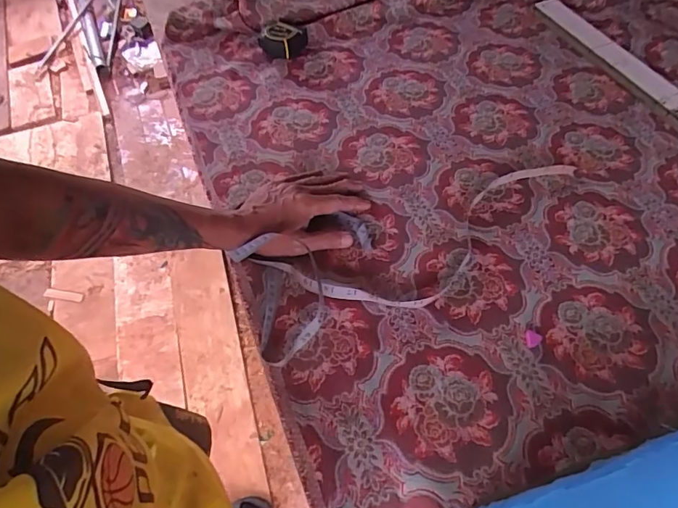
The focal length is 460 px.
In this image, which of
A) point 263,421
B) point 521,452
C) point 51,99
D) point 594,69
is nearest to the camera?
point 521,452

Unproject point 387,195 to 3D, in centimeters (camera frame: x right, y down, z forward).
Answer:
(6.7, -7.8, 60.6)

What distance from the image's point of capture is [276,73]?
77.0cm

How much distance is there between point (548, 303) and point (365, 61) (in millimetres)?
513

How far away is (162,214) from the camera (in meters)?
0.48

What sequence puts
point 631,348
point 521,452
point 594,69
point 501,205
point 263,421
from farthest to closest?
point 263,421 → point 594,69 → point 501,205 → point 631,348 → point 521,452

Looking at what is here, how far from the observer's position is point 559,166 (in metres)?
0.61

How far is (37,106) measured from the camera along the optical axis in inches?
83.92

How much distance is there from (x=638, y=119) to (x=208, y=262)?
123.1cm

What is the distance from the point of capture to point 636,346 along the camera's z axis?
468 millimetres

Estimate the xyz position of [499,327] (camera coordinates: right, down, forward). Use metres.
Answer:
(0.176, 0.081, 0.489)

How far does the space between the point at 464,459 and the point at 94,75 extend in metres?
2.44

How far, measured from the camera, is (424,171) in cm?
63.1

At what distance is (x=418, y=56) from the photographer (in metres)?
0.78

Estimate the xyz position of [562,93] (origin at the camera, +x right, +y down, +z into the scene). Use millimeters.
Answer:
(357, -256, 704)

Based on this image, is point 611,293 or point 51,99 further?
point 51,99

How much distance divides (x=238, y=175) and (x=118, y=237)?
228 mm

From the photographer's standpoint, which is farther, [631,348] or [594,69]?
[594,69]

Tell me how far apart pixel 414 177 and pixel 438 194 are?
1.71 inches

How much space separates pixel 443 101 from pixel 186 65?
442 millimetres

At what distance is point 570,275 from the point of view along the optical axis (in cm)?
52.2

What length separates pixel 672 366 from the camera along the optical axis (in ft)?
1.48

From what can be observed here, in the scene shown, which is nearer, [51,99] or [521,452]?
[521,452]
